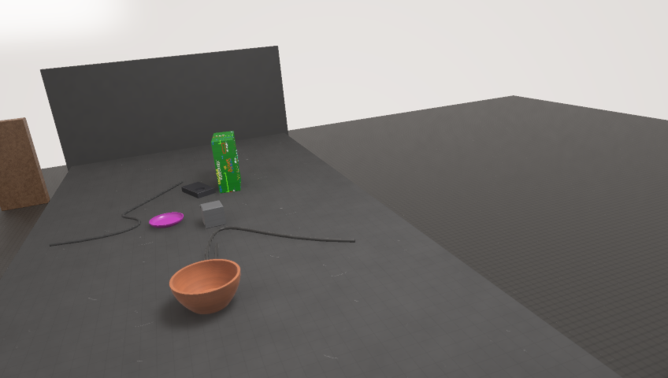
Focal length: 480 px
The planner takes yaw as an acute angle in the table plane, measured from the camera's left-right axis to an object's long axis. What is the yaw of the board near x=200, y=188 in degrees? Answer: 47°.
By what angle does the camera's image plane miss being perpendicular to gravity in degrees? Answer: 71°.
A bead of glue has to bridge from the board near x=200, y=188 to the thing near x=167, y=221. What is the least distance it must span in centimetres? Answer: 9.8 cm.
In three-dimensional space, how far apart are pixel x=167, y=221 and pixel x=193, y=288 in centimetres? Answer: 29.6 cm.
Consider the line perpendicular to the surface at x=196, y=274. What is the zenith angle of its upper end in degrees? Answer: 71°.
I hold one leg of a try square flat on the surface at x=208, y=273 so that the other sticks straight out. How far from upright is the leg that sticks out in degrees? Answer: 68°.
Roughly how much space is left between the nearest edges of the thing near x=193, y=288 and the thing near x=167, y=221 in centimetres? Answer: 24.8 cm.
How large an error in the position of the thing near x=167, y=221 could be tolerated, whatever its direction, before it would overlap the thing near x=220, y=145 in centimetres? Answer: 13.0 cm.
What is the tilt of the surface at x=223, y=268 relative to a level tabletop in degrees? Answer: 74°.
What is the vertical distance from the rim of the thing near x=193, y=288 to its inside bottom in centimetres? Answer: 3.4 cm.
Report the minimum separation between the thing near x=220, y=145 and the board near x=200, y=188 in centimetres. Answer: 0.9 cm.
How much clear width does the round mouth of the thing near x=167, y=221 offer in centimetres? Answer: 5.8 cm.
